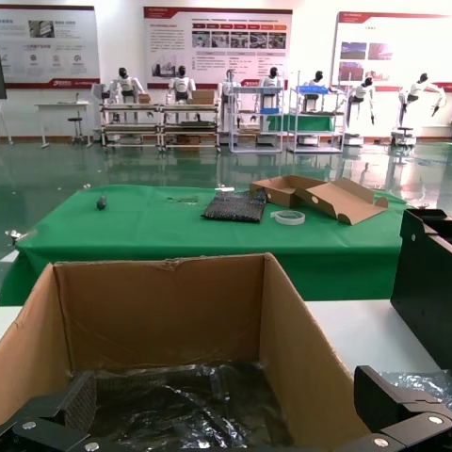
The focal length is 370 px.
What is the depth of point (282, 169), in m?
5.489
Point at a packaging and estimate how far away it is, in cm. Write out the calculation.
Position in the image: (345, 200)
Edge pixels: (268, 179), (382, 211)
Span in the image = √((382 − 268)² + (211 − 179)²) = 118 px
Actual span ≈ 41.0 cm
Distance = focal length × actual span / span in the image = 370 × 41.0 / 118 = 128.6 cm
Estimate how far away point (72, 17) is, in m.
6.314
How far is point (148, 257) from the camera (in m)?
0.898
